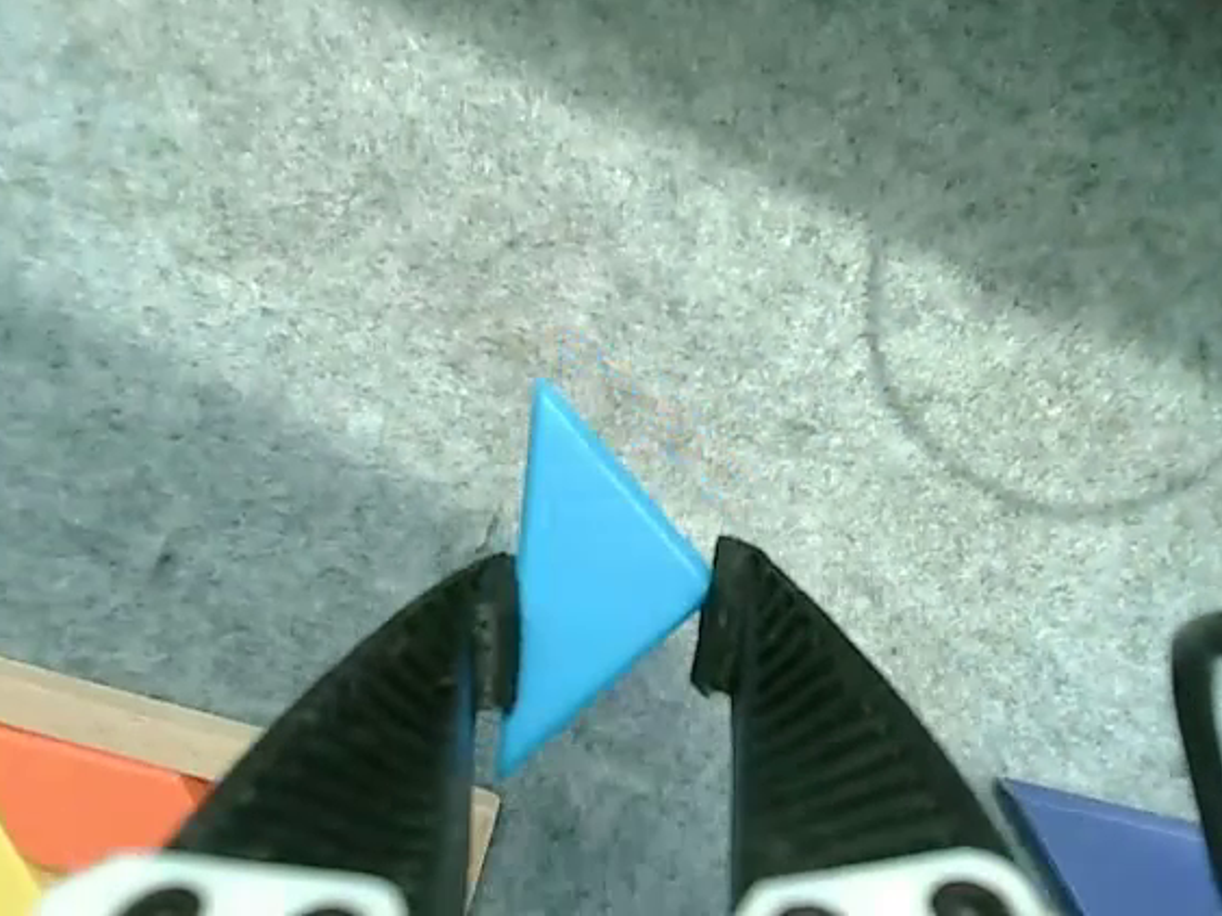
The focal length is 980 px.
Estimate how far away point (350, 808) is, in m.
0.082
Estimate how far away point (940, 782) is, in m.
0.086
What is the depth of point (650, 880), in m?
0.210
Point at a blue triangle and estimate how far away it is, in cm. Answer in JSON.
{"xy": [611, 578], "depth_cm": 11.8}
